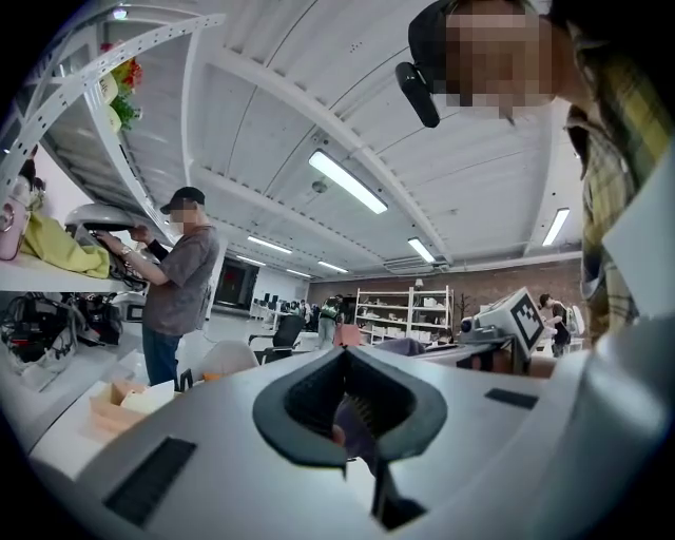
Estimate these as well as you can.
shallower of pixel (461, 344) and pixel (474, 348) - Pixel (474, 348)
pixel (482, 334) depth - 15.1 cm
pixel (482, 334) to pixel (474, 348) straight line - 3.7 cm
